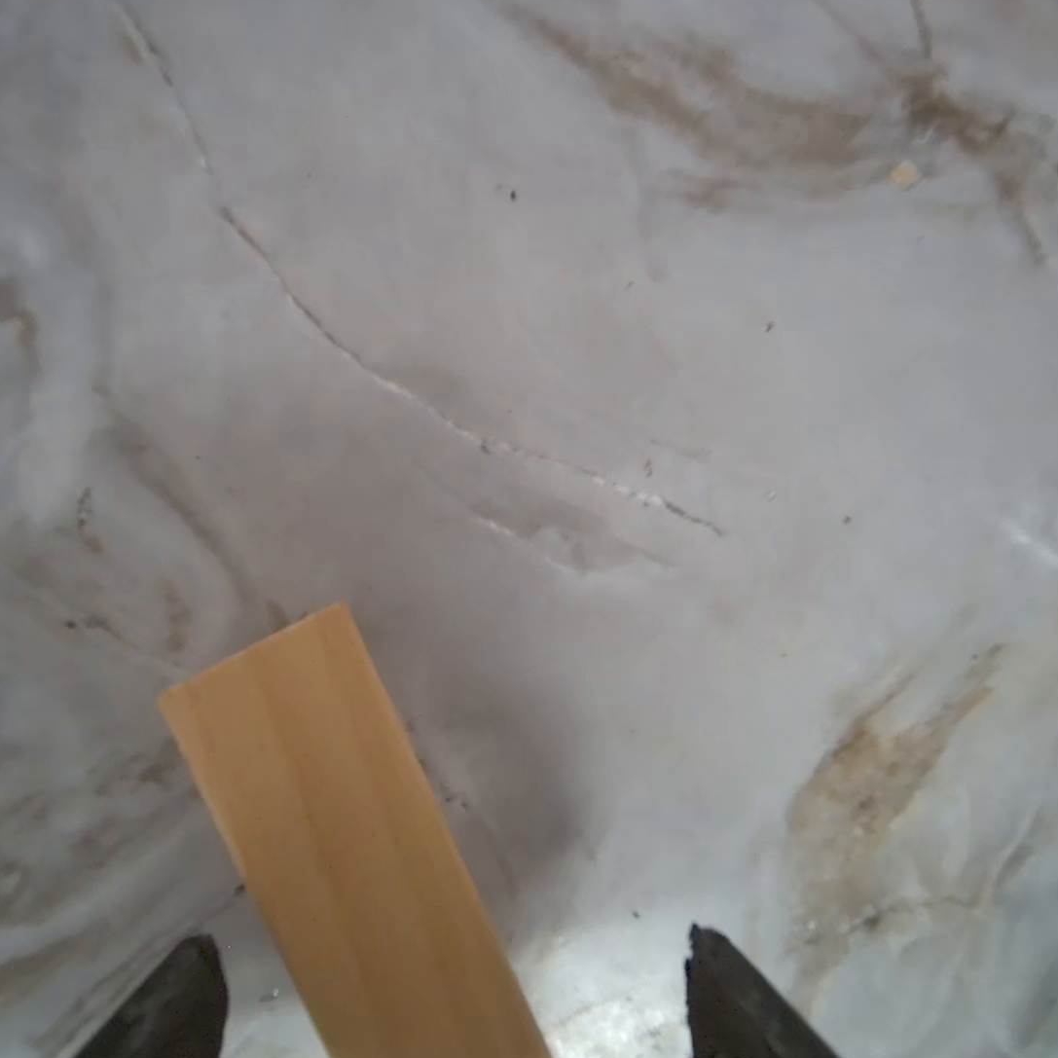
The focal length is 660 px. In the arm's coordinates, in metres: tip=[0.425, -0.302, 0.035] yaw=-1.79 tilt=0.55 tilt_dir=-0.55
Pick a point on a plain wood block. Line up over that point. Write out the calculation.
Plain wood block: pixel (340, 849)
Where the gripper would land: (455, 967)
Gap right in the picture ≈ -0.017 m
Gap up in the picture ≈ 0.018 m
Picture right, in the arm's axes = (cos(yaw), sin(yaw)) = (cos(-1.79), sin(-1.79)) = (-0.217, -0.976)
Picture up, in the arm's axes = (-sin(yaw), cos(yaw)) = (0.976, -0.217)
Move = gap right × picture right + gap up × picture up = -0.017 × (-0.217, -0.976) + 0.018 × (0.976, -0.217) = (0.021, 0.013) m
Goal = tip + move = (0.425, -0.302) + (0.021, 0.013) = (0.446, -0.289) m
Distance to move = √(0.021² + 0.013²) = 0.025 m
Lined up to begin with (within 0.02 m)? 0.025 ≥ 0.02, so no
